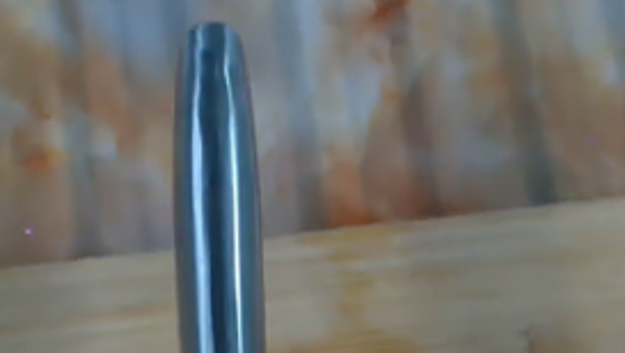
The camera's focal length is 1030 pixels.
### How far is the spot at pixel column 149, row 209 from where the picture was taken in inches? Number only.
14.2

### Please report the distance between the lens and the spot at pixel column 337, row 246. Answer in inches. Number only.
13.7

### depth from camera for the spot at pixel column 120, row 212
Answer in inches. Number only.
14.2

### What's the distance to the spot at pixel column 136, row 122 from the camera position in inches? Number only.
14.5

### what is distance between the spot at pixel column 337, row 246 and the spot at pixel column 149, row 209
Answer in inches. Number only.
2.7

